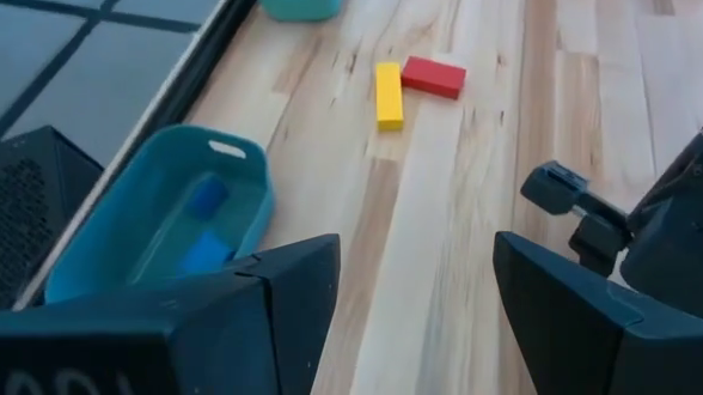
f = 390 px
Straight-line range from the fingertips to the blue bin at pixel (162, 223): 29 centimeters.
